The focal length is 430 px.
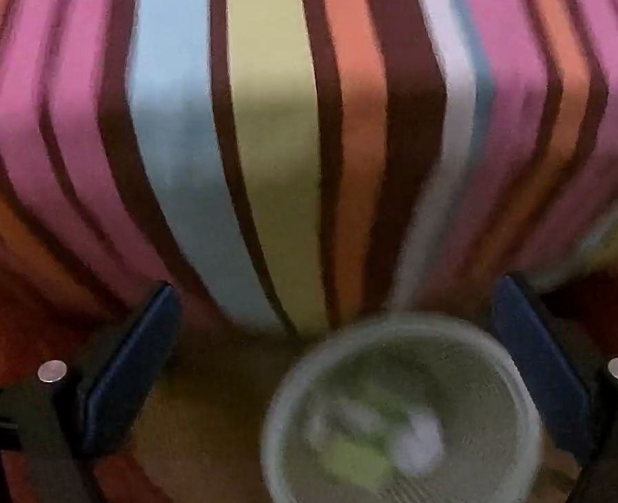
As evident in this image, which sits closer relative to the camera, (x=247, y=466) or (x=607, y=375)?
(x=607, y=375)

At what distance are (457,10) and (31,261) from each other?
0.260 metres

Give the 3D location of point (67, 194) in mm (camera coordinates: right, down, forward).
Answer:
(-106, -20, 162)

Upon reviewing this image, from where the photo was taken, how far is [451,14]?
13.8 centimetres

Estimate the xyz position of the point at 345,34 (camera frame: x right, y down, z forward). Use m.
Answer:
(0.012, -0.076, 0.135)

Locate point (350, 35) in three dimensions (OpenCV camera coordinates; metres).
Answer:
(0.014, -0.076, 0.135)

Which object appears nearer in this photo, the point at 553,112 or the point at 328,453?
the point at 553,112

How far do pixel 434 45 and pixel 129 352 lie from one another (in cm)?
13.9

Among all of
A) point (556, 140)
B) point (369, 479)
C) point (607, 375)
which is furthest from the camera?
point (369, 479)

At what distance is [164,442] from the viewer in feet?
1.688

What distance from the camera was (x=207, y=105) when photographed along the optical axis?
138 millimetres

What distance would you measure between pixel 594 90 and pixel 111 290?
29.5cm

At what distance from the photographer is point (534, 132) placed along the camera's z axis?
15.7 centimetres

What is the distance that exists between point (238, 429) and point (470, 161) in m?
0.485

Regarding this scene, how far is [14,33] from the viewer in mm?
129

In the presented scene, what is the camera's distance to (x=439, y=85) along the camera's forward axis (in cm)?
14.0

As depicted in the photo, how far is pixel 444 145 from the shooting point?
15.9 centimetres

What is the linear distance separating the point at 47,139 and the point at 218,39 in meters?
0.079

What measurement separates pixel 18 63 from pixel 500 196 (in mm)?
232

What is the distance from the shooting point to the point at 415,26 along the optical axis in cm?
13.7

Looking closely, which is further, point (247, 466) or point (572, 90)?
point (247, 466)

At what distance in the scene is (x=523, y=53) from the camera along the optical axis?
0.138 meters

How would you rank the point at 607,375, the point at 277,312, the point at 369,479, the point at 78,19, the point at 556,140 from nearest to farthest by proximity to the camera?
the point at 607,375 < the point at 78,19 < the point at 556,140 < the point at 277,312 < the point at 369,479
